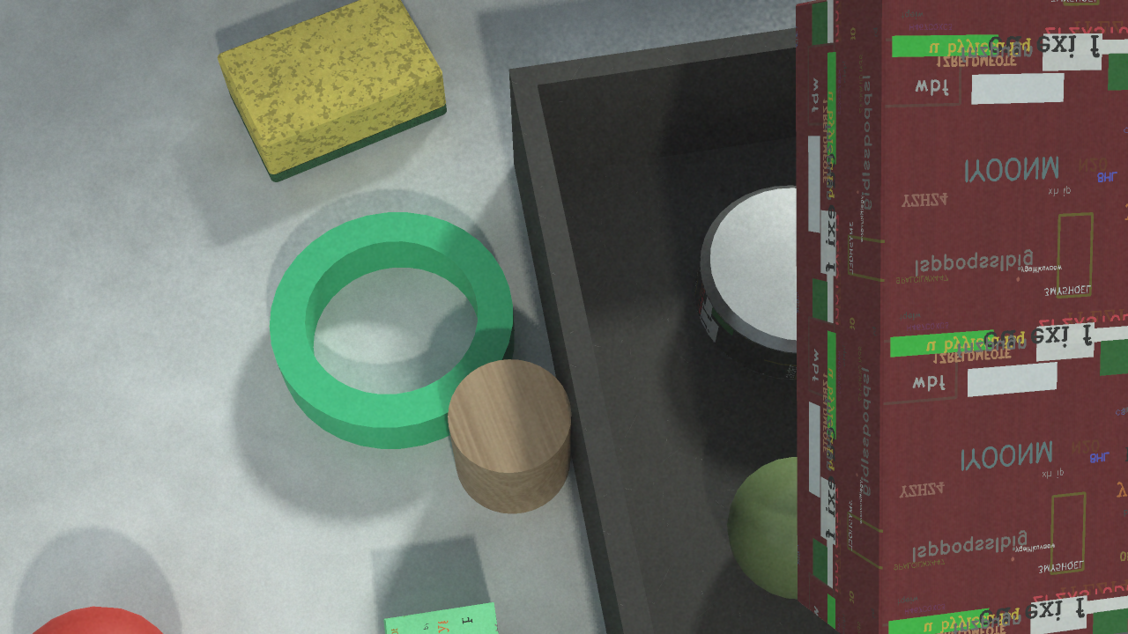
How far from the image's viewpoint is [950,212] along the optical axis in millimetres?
408

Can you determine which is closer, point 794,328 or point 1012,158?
point 1012,158

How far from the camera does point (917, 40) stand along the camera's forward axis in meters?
0.398

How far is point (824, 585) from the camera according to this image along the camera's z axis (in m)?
0.456

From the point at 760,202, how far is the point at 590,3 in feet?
0.550

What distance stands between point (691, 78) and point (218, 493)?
27.7cm

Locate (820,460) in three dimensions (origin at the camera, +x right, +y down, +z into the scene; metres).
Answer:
(0.083, 0.047, 0.454)

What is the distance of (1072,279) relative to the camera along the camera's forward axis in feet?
1.384

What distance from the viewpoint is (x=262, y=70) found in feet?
2.189

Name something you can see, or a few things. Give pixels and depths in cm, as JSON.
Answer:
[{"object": "sponge", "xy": [333, 84], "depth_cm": 66.3}]

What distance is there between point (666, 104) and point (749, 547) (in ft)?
0.695

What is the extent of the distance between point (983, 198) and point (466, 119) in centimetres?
33.8

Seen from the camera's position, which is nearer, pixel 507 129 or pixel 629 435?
pixel 629 435

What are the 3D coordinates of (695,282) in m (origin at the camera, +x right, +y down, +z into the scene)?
(0.060, -0.016, 0.642)

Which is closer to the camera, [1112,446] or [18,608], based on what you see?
[1112,446]

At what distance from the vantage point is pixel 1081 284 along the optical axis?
423mm

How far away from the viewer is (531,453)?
561mm

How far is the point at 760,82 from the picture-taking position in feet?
2.104
